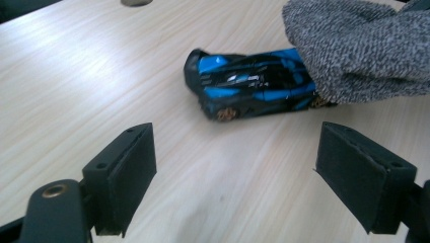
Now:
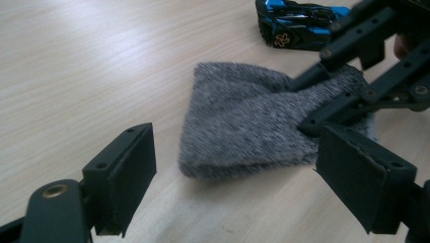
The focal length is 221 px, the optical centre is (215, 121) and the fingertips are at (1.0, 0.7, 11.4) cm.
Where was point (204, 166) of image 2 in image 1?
out of view
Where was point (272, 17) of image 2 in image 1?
[206, 93]
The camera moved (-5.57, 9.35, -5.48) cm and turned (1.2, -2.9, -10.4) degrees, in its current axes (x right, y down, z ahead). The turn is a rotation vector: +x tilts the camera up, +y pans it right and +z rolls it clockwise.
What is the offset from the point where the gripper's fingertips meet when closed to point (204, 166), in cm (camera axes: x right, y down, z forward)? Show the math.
Match in image 1: out of view, so can't triangulate
Depth by eye ≈ 12.5 cm
Right of the camera = (x − centre x) × depth ÷ focal length = (204 − 215) × 12.5 ÷ 221 = -0.6 cm
Down from the camera = (y − centre y) × depth ÷ focal length = (166 − 121) × 12.5 ÷ 221 = 2.5 cm
Offset = (right, down, depth) − fingertips = (-0.6, 2.5, 12.5) − (1.0, 0.7, 11.4) = (-1.6, 1.8, 1.1) cm
Between the fingers? no
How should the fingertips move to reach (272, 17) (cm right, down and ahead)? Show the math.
Match in image 1: (206, 93)
Lens distortion: small
Without the rotation = (206, 93) rotated by (-1.2, 2.9, 10.4) degrees = (222, 98)
Disparity in y = 98 − 17 = 81 px
Pixels from centre = 98 − 121 = -23 px
Depth = (focal length × move down − pixels from centre × move ahead) ÷ disparity = (221 × 9.35 − (-23) × (-5.48)) ÷ 81 = (2066.35 − 126.04) ÷ 81 = 1940.31 ÷ 81 = 24.0 cm
Right of the camera = (x − centre x) × depth ÷ focal length = (272 − 215) × 24.0 ÷ 221 = 6.2 cm
Down from the camera = (y − centre y) × depth ÷ focal length = (17 − 121) × 24.0 ÷ 221 = -11.3 cm
Offset = (right, down, depth) − fingertips = (6.2, -11.3, 24.0) − (1.0, 0.7, 11.4) = (5.2, -12.0, 12.6) cm
Between the fingers? no
